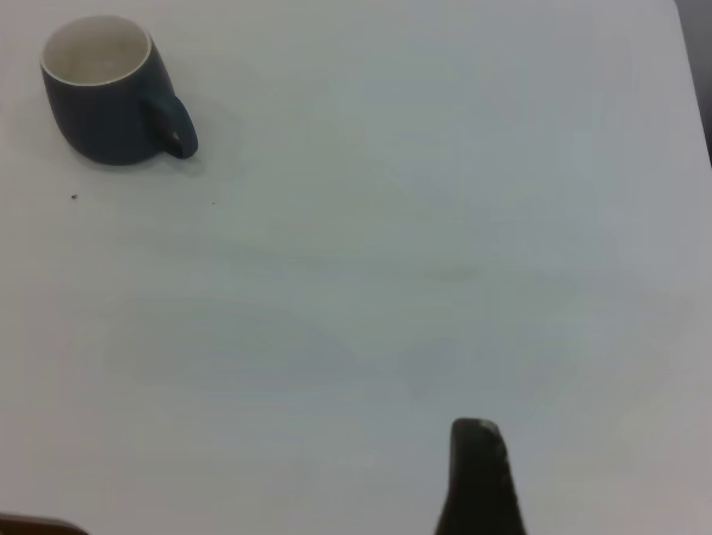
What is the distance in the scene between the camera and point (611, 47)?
2.267 feet

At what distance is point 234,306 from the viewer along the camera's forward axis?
0.535 meters

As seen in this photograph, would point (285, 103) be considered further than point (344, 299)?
Yes

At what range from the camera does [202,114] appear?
2.081ft

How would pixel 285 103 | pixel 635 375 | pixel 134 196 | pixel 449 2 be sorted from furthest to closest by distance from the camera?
pixel 449 2, pixel 285 103, pixel 134 196, pixel 635 375

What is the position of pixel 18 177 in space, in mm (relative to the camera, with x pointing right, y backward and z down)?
(-273, -592, -73)

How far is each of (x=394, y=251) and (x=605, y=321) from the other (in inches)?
6.48

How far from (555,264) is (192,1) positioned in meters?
0.430

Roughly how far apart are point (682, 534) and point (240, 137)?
443 millimetres

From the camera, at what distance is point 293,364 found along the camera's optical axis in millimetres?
512

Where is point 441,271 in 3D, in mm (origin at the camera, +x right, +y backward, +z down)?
(66, -555, 3)

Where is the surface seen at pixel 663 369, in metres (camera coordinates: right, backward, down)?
(0.218, -0.517, 0.072)

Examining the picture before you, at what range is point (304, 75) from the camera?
0.662 meters

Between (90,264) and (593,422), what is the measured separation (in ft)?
1.251

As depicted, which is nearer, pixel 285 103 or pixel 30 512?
pixel 30 512

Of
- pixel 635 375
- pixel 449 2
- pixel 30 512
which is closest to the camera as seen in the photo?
pixel 30 512

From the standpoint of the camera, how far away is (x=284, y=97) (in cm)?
64.7

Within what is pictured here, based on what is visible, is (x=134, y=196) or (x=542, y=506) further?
(x=134, y=196)

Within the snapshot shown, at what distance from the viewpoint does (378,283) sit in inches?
21.61

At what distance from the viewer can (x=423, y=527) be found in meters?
0.456

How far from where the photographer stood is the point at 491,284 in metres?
0.551

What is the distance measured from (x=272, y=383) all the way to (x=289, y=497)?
78 mm

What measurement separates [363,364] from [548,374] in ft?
0.428
